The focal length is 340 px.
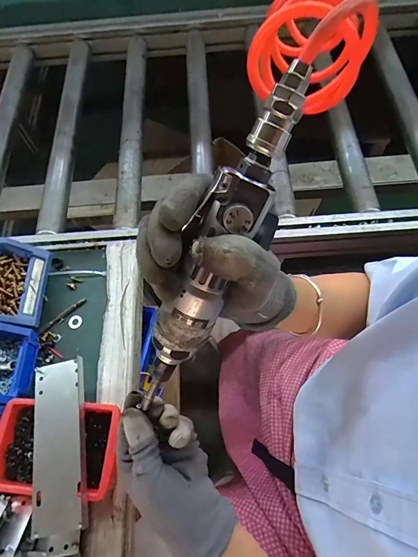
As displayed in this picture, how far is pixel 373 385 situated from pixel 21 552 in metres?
0.410

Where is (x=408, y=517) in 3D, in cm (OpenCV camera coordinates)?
(12.5, 15.0, 21.4)

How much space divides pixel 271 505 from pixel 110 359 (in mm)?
323

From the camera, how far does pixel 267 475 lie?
1.837ft

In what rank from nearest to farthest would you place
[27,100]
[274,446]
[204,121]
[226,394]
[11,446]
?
[11,446] < [274,446] < [204,121] < [226,394] < [27,100]

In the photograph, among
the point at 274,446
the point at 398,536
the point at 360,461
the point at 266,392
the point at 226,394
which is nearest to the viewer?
the point at 398,536

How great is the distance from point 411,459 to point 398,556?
5.8 cm

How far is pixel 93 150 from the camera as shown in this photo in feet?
4.822

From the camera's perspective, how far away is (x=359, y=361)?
1.010ft

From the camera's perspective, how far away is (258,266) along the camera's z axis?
0.206m

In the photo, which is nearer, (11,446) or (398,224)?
(11,446)

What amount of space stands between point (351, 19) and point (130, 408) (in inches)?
13.06

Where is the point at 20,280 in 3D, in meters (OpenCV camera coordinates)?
(-0.277, 0.003, 0.503)

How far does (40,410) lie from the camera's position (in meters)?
0.418

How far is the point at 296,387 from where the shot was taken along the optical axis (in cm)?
57.6

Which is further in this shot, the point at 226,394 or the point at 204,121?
the point at 226,394

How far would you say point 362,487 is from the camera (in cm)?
26.4

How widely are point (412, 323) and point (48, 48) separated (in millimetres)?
1133

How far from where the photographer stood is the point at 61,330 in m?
0.515

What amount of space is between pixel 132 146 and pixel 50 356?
1.514ft

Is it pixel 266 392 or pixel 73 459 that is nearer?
pixel 73 459

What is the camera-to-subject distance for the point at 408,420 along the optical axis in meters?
0.241

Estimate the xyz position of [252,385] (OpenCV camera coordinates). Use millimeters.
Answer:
(97, 239, 765)
